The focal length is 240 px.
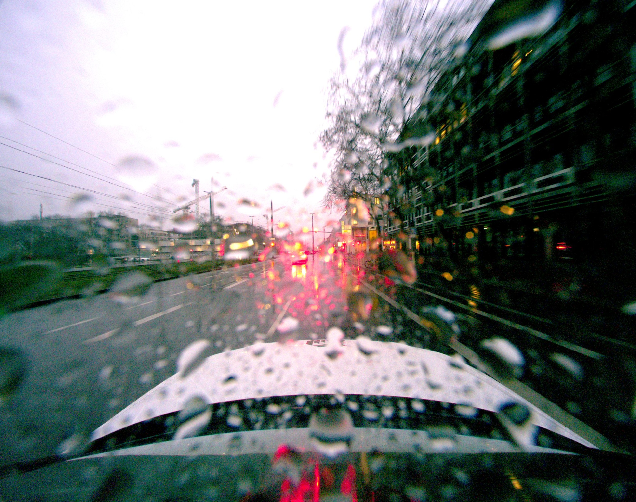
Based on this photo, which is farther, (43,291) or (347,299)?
(347,299)

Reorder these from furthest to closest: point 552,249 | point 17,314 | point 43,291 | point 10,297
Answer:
point 552,249 → point 43,291 → point 10,297 → point 17,314

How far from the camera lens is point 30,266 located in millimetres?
42183

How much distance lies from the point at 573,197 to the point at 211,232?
24.4m

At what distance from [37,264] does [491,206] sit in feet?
231

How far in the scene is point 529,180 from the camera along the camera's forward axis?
15.0m

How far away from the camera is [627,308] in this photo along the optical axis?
5314 millimetres

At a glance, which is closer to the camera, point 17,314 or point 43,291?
point 17,314

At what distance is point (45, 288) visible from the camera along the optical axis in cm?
1033

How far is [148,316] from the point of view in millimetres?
5803

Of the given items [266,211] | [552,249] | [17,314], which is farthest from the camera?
[266,211]

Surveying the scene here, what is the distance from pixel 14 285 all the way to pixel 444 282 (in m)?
21.2

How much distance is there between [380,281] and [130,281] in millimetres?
16416

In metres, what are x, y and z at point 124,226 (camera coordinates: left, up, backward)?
(21.26, 2.44, -25.54)

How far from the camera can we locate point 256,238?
50231 mm

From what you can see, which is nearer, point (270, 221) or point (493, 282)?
point (493, 282)

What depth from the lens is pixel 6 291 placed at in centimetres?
964

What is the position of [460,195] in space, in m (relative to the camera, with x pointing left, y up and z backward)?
(-14.55, 5.63, -25.01)

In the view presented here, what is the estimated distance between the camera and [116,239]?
2529cm

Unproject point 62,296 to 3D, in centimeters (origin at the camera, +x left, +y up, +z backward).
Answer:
(887, -157, -812)

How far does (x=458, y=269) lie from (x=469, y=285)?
16.1 ft

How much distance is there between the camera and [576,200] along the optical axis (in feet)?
40.6

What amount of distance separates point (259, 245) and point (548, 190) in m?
44.8
